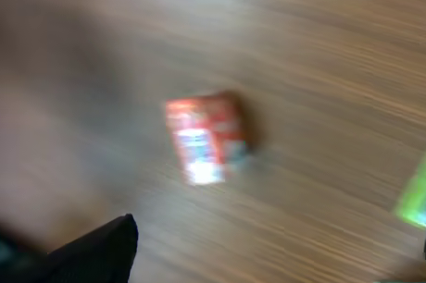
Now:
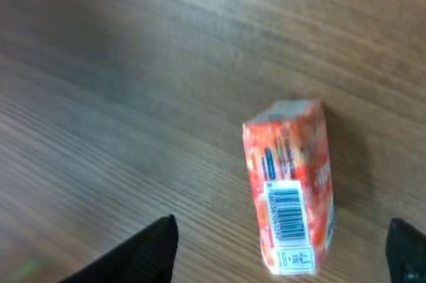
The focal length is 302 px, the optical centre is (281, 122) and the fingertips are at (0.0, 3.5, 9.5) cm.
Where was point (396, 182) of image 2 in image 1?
[284, 137]
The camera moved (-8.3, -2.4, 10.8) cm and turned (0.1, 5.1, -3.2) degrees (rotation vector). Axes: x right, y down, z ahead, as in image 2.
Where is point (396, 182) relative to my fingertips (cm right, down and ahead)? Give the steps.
In image 1: (284, 137)
Lens distortion: small
Corrected for the turn = (284, 137) rotated by (-0.1, -5.1, 3.2) degrees = (256, 137)
Shift in x = 256 - 396 = -140 px
Pixels from centre = 256 - 281 = -25 px
Depth = (focal length * move right - pixels from centre * move ahead) / shift = (302 * (-8.3) - (-25) * 10.8) / (-140) = (-2506.6 - (-270)) / (-140) = -2236.6 / (-140) = 16.0 cm
Right of the camera = (x - centre x) * depth / focal length = (396 - 281) * 16.0 / 302 = 6.1 cm
Down from the camera = (y - centre y) * depth / focal length = (182 - 122) * 16.0 / 302 = 3.2 cm
From the fingertips = (right, down, depth) - fingertips = (6.1, 3.2, 16.0) - (0.0, 3.5, 9.5) = (6.1, -0.3, 6.5) cm
Is that point where the fingertips would close? no
